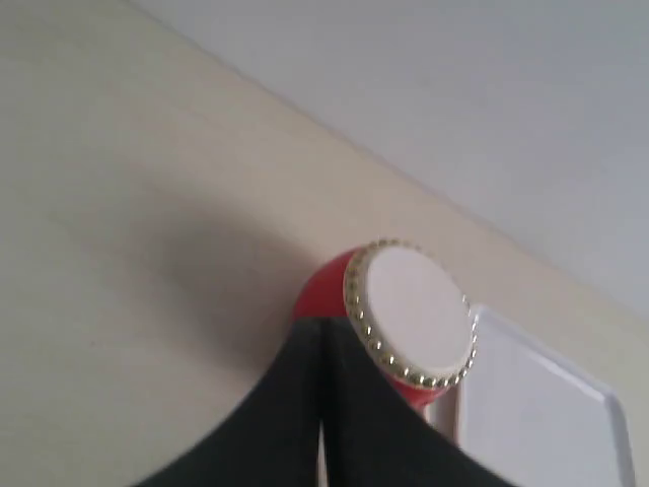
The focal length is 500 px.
Prompt: For pixel (x=592, y=280) and pixel (x=32, y=299), which is farther from the camera?
Response: Pixel (x=592, y=280).

Prompt: Give the depth of pixel (x=112, y=277) relative to the camera. Answer in centimetres.
Response: 36.9cm.

Prompt: What depth would a depth sensor at the camera report for pixel (x=325, y=260)? Answer in centimetres.
Response: 48.7cm.

Prompt: So how far away from us is pixel (x=58, y=409) in this picture? Answer in centimetres.
Response: 31.1cm.

Prompt: When you look at this photo, can you tell me which of the two, pixel (x=394, y=43) or pixel (x=330, y=140), is positioned farther away from the camera that took it?
Response: Pixel (x=330, y=140).

